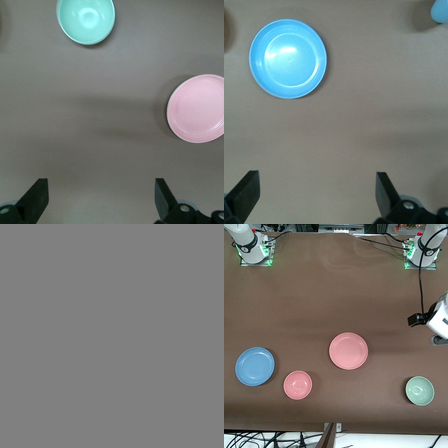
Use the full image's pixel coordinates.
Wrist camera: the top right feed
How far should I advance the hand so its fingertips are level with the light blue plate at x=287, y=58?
37.6cm
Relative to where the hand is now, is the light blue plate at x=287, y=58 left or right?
left
